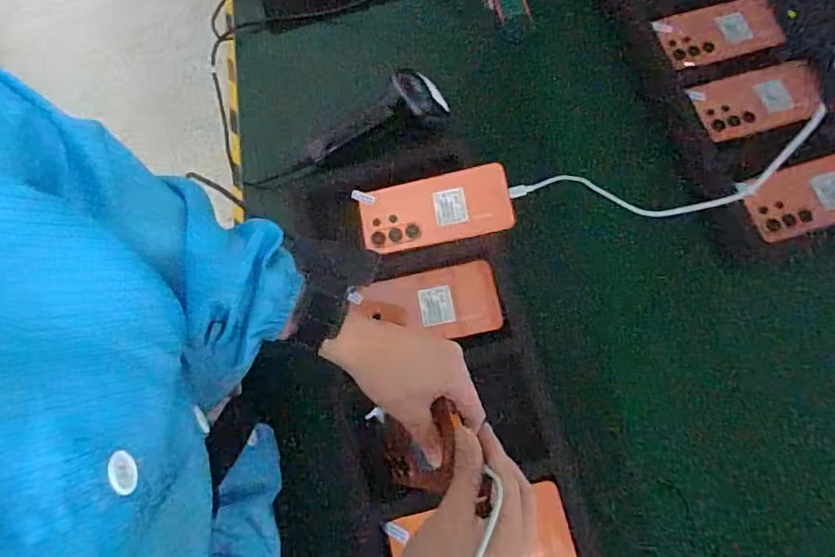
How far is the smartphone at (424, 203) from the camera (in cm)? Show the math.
Opposite edges: (360, 225), (509, 194)
Real span across the view ~ 17.4 cm
Span in the image = sqrt((509 - 360)**2 + (225 - 194)**2) = 152 px
Focal length ~ 550 px
Distance from the camera = focal length * real span / span in the image = 550 * 17.4 / 152 = 63.0 cm
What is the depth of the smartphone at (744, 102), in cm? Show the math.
Opposite edges: (697, 117), (817, 85)
Real span across the view ~ 15.4 cm
Span in the image = sqrt((817 - 697)**2 + (117 - 85)**2) = 124 px
Distance from the camera = focal length * real span / span in the image = 550 * 15.4 / 124 = 68.3 cm
